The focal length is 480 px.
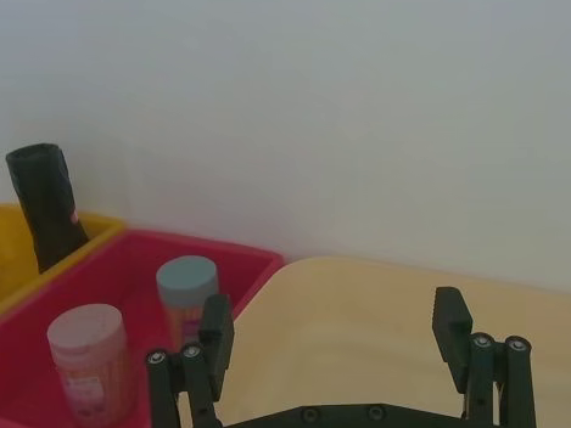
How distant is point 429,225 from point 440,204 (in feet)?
0.070

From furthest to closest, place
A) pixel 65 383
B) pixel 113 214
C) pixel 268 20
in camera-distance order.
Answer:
pixel 113 214 → pixel 268 20 → pixel 65 383

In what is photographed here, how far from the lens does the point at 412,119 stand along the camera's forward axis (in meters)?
0.365

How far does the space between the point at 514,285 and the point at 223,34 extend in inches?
12.41

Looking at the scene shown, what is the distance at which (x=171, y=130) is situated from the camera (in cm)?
45.7

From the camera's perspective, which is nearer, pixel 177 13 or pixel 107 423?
pixel 107 423

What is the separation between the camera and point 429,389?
38.5cm

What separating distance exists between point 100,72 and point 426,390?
1.340ft

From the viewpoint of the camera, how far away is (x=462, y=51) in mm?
331

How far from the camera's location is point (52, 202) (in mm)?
450

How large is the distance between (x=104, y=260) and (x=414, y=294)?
0.956 feet

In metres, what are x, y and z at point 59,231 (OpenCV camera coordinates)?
(-0.214, 0.017, 0.465)

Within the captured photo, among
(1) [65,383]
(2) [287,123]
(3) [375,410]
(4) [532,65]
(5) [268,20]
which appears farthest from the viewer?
(2) [287,123]

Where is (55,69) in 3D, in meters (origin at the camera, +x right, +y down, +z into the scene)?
(-0.223, -0.141, 0.477)

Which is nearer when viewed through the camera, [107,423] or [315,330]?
[107,423]

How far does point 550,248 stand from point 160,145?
0.358 metres

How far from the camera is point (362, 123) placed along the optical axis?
382mm

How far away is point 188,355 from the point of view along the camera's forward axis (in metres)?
0.149

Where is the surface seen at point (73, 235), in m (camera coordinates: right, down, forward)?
(-0.205, 0.021, 0.477)

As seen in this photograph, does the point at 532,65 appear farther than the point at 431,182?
No

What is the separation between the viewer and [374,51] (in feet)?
1.164

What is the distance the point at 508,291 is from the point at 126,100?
1.252 feet

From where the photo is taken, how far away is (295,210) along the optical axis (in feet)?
1.445
